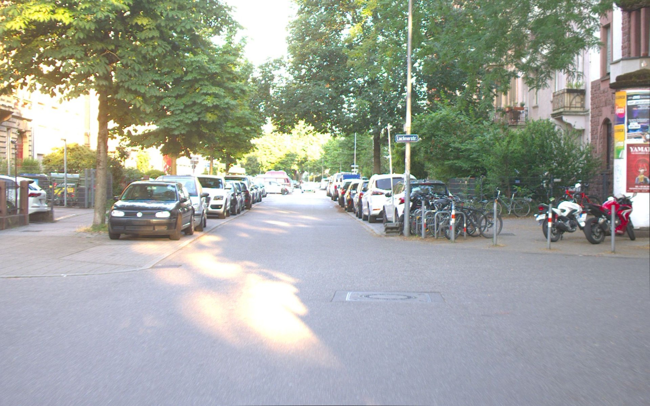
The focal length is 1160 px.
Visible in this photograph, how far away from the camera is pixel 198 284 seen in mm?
15543

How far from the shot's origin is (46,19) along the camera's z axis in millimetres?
28080

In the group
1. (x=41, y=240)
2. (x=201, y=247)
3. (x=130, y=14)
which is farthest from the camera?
(x=130, y=14)

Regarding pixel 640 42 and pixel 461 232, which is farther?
pixel 640 42

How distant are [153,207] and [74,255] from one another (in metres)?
5.71

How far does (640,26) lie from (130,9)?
21.6m

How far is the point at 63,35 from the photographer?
2908 centimetres

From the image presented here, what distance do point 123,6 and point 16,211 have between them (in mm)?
7185

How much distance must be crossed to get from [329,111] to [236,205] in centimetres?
1703

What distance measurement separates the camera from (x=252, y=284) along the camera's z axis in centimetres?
1538

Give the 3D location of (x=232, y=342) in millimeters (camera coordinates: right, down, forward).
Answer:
(-794, 1248, 10132)

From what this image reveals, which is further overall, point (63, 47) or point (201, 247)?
point (63, 47)

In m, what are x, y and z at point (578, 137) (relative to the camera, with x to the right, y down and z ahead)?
(9.57, -2.27, 43.49)

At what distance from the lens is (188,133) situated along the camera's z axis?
48.1m

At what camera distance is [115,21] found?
29.1 meters

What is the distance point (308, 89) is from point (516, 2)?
26649mm

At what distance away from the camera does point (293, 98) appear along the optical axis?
57676mm

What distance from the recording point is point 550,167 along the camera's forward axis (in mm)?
42114

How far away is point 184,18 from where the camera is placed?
97.6 feet

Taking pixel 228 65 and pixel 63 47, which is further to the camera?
pixel 228 65

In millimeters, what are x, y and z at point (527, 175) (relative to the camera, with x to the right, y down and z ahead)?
(7530, -863, 42758)

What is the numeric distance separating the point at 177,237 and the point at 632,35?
22718 mm

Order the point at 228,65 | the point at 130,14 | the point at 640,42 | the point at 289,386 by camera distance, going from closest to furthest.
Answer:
the point at 289,386, the point at 130,14, the point at 640,42, the point at 228,65
